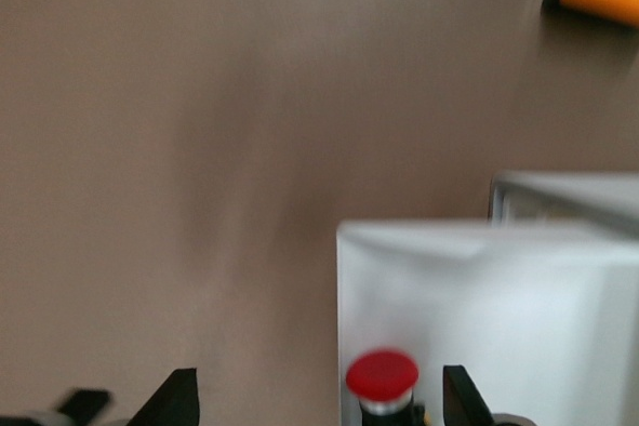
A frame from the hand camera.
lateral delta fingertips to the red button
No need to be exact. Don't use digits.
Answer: right: twenty-nine millimetres
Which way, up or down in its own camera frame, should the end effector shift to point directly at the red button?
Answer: down
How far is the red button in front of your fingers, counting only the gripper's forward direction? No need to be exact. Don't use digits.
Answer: fifty-six millimetres
